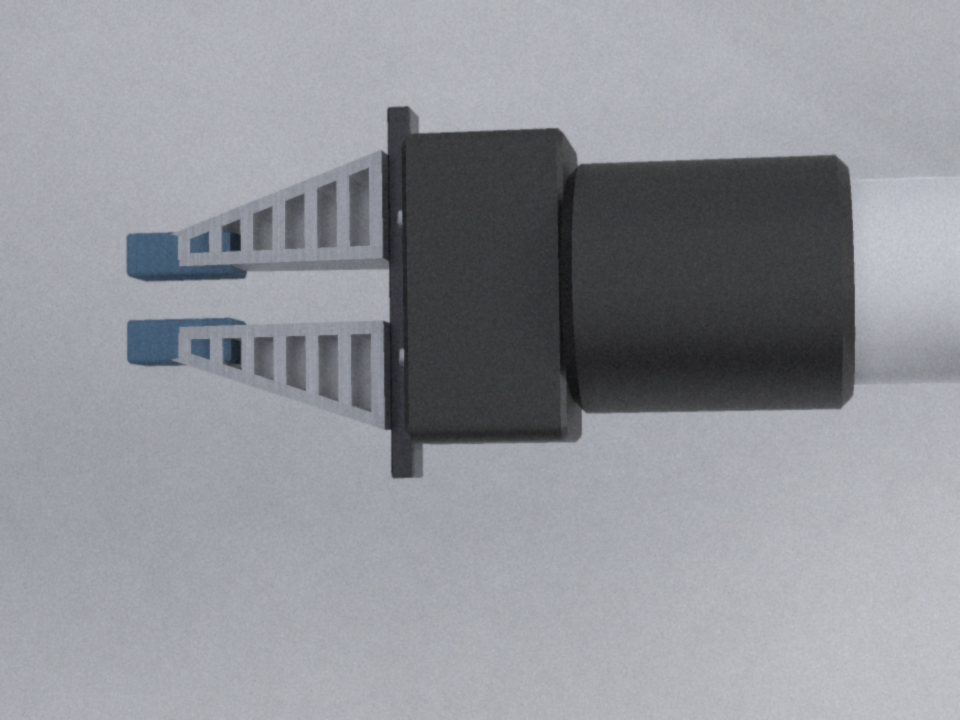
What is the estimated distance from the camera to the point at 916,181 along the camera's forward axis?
0.482 meters

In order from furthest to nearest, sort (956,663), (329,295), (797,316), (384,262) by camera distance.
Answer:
(329,295) > (956,663) > (384,262) > (797,316)

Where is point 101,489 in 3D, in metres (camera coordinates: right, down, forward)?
(-0.130, 0.044, 0.690)

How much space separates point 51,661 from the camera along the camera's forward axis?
0.657 metres

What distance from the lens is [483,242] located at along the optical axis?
1.597 feet

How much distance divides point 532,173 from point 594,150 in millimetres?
278

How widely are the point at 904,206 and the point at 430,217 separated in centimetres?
11.3

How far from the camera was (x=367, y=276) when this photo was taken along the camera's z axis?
2.403ft

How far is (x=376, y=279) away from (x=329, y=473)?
0.081m

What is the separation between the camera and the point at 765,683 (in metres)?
0.650

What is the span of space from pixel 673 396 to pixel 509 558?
20.1cm

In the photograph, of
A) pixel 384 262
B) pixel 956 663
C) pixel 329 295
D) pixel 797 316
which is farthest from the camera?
pixel 329 295

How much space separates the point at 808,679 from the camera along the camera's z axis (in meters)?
0.650

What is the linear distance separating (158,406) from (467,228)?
249mm

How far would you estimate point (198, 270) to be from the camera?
50.9 cm

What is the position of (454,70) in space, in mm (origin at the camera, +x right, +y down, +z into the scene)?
(-10, -113, 781)

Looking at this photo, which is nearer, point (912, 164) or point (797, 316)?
point (797, 316)

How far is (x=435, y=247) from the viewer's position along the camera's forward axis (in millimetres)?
488

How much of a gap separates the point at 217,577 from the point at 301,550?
0.096 feet

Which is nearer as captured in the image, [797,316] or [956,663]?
[797,316]

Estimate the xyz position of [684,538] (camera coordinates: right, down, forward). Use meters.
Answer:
(0.069, 0.060, 0.677)

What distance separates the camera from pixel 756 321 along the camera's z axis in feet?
1.535

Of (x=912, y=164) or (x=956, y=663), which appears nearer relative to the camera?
(x=956, y=663)
